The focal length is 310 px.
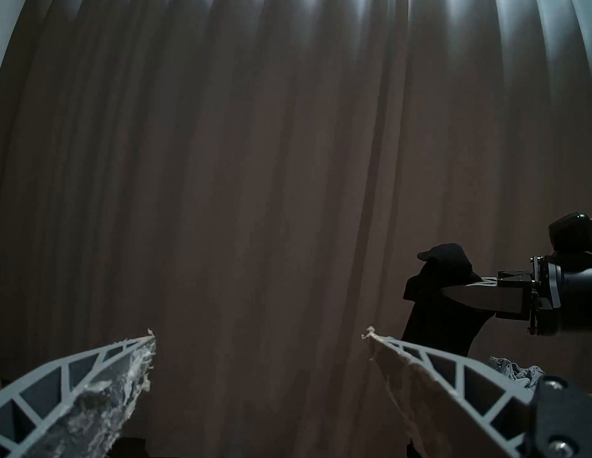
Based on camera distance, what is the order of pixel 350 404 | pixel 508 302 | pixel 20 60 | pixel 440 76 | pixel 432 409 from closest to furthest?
pixel 432 409 → pixel 508 302 → pixel 350 404 → pixel 440 76 → pixel 20 60

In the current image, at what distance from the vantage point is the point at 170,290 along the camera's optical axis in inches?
45.10

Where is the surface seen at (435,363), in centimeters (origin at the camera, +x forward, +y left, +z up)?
(8.6, -4.1, -3.8)

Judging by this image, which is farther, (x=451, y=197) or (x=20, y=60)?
(x=20, y=60)

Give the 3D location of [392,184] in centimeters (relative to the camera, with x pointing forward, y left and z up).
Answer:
(111.2, -34.2, 16.1)

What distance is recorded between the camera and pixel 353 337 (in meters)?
1.082

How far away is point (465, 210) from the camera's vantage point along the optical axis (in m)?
1.121

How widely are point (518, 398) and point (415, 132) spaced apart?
1.211 meters

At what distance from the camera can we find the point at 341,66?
1181 millimetres

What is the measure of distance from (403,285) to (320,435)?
0.661 m

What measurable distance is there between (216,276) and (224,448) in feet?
2.315

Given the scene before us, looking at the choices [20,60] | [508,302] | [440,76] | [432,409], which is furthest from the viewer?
[20,60]

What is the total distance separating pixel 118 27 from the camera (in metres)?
1.276

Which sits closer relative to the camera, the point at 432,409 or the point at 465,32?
the point at 432,409

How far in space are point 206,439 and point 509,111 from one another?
1.745m

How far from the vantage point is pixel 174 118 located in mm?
1207

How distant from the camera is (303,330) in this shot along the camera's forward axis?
1.125 metres

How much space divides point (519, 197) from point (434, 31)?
718 mm

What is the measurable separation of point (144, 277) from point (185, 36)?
1.018 meters

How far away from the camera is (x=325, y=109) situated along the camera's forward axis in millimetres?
1167

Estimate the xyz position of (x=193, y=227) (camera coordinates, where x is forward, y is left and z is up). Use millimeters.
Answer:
(1158, 390, 12)

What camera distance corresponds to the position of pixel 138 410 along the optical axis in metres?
1.143

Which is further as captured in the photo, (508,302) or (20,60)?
(20,60)
